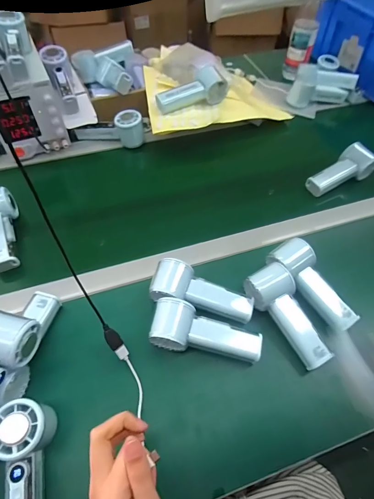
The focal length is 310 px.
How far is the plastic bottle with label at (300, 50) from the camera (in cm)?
83.4
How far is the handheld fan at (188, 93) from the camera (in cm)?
65.6
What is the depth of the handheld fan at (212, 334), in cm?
42.2
